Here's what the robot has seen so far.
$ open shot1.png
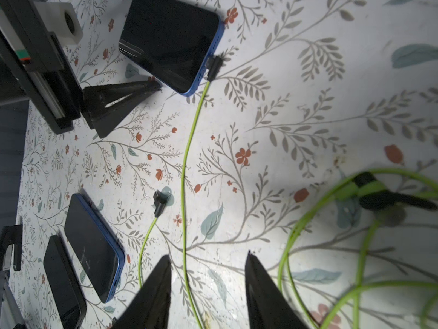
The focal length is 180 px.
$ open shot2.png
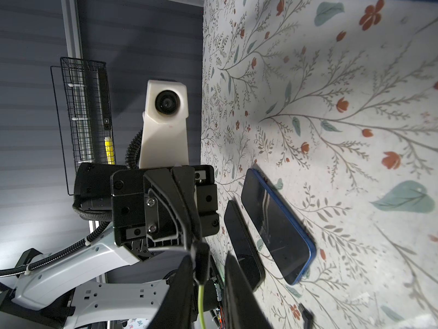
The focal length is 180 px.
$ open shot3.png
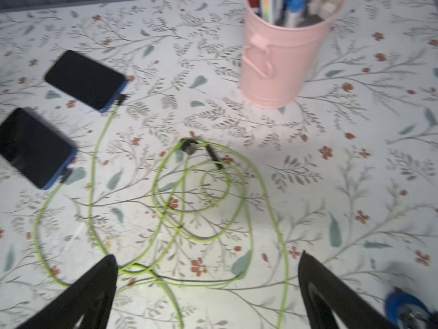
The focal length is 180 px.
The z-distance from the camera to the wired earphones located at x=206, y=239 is 0.219 m.
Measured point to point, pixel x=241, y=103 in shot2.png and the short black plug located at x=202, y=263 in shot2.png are 0.292 m apart.
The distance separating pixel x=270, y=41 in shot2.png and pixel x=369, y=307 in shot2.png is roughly 0.280 m.
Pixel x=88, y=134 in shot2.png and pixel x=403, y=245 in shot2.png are 0.686 m apart.
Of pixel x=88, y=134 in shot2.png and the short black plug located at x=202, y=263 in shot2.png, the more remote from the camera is pixel x=88, y=134 in shot2.png.
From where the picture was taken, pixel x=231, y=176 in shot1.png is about 0.149 m away.
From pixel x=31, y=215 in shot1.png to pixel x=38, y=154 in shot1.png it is 0.132 m.
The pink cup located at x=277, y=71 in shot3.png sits 0.203 m from the camera.
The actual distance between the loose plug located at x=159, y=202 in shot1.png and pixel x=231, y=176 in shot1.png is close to 0.081 m.
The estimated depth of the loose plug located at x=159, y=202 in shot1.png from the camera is 0.181 m.
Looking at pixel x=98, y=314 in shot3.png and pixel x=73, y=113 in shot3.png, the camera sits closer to pixel x=98, y=314 in shot3.png.
